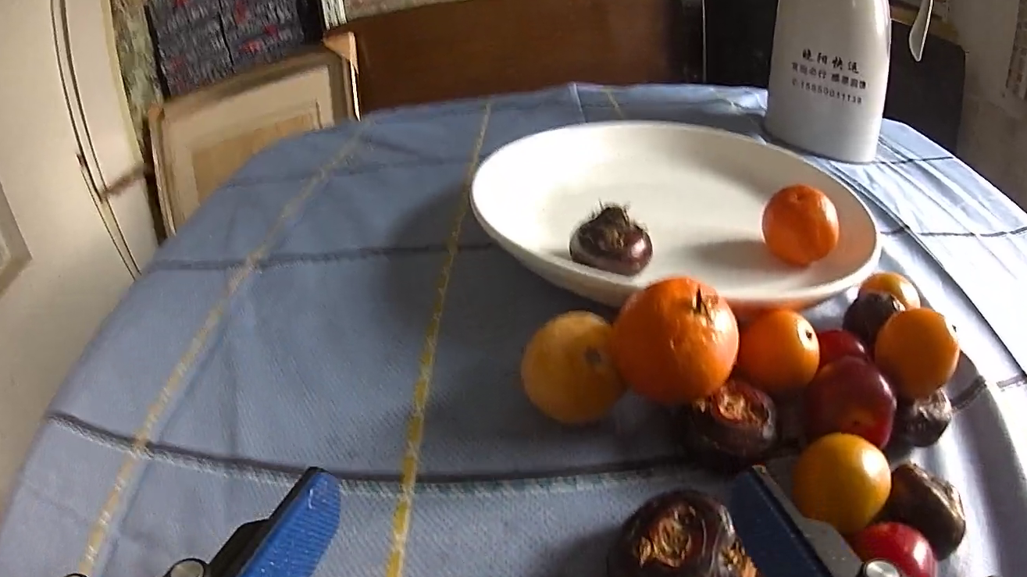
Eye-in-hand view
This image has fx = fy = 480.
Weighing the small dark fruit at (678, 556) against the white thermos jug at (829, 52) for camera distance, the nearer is the small dark fruit.
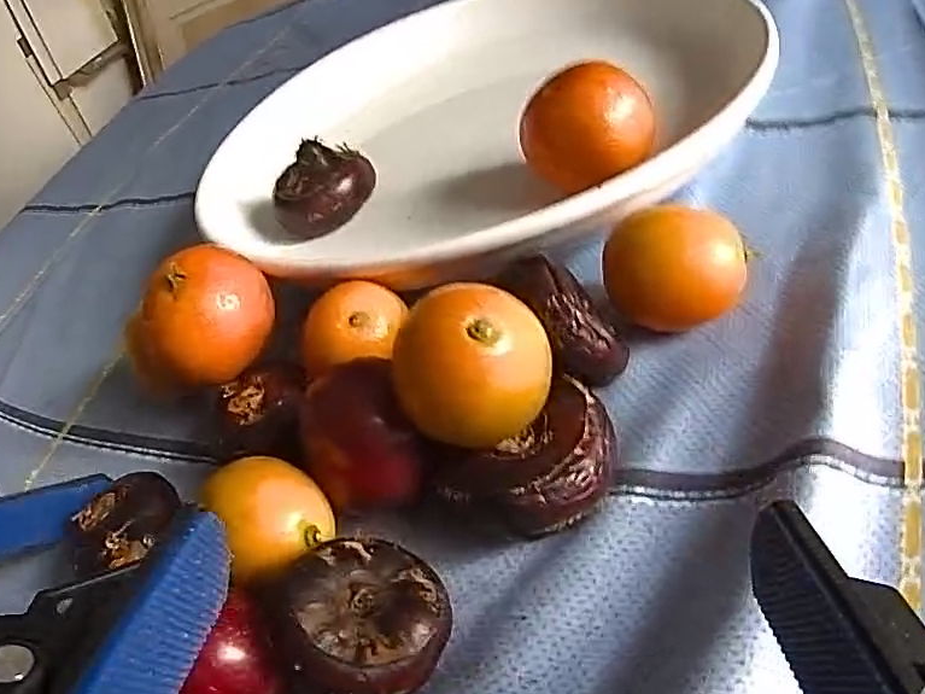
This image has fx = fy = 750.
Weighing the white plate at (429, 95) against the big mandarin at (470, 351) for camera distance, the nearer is the big mandarin.
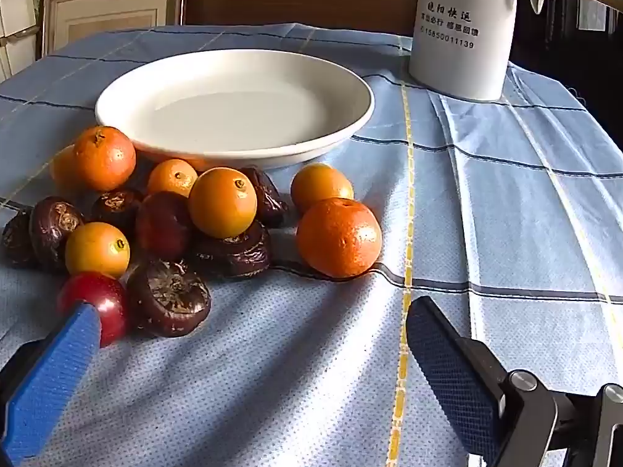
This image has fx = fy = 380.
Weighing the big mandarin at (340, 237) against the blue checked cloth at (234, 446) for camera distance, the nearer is the blue checked cloth.
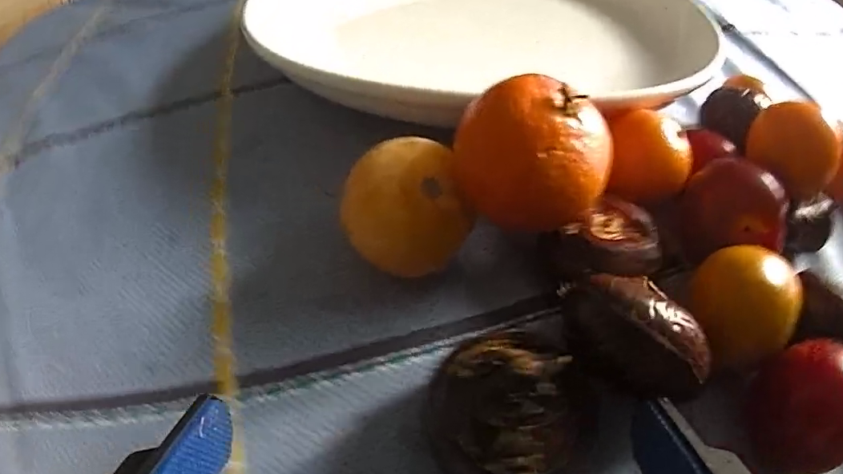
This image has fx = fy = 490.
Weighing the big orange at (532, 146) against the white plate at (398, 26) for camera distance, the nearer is the big orange.
